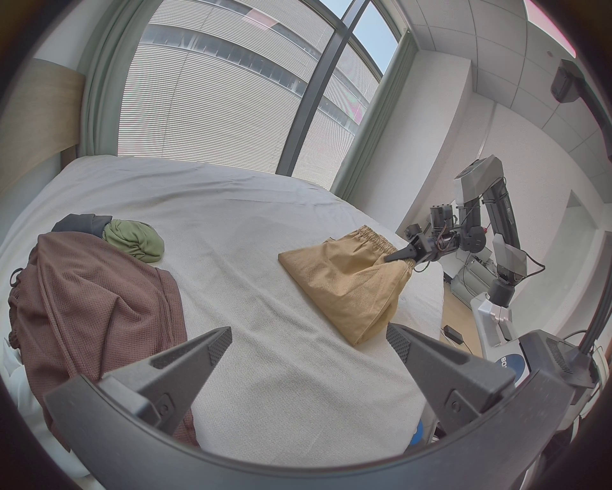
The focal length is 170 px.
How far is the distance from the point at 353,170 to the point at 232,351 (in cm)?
209.9

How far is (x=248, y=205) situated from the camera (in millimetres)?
570

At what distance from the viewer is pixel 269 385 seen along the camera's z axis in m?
0.166

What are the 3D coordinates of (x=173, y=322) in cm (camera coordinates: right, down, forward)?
(-17.5, 10.1, 17.0)

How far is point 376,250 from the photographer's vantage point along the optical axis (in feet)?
1.192

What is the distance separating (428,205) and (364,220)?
181.3cm

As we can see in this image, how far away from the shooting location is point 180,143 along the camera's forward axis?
838 millimetres

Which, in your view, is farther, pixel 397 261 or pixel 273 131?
pixel 273 131

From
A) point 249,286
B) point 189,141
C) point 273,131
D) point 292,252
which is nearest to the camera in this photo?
point 249,286

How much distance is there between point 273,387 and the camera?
0.165m

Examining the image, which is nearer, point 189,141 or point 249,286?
point 249,286

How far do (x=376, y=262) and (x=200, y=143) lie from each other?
4.317 ft

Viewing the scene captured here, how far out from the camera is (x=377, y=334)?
299mm

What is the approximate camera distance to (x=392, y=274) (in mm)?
297

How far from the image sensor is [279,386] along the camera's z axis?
0.168m

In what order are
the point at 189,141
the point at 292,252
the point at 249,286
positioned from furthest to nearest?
the point at 189,141 > the point at 292,252 > the point at 249,286

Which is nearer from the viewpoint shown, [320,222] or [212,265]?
[212,265]

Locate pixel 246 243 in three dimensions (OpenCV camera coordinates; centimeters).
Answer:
(-14.6, -0.5, 39.2)

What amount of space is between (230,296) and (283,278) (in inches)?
4.76

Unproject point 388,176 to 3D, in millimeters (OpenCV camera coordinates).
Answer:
(1040, -869, 1852)

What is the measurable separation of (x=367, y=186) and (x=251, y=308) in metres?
2.177

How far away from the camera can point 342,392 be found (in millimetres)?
183

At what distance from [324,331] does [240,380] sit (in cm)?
15.7
